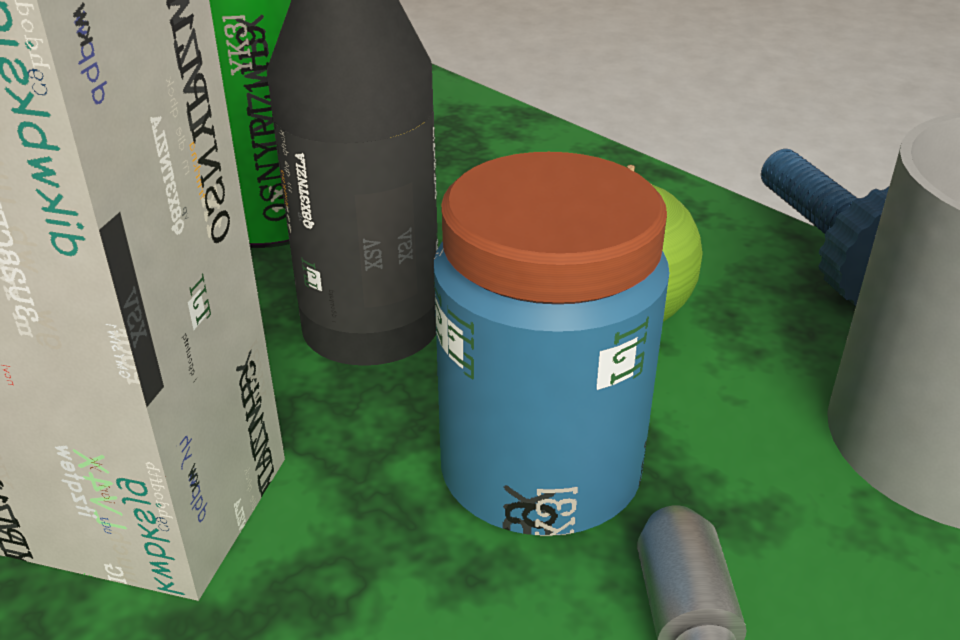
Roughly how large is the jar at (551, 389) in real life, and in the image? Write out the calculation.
Actual size ≈ 11.1 cm
Endpoints: (551, 152), (551, 534)
Size in the image = 534 - 152 = 382 px
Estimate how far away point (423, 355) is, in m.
0.363
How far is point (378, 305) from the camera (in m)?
0.343
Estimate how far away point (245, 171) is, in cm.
40.0
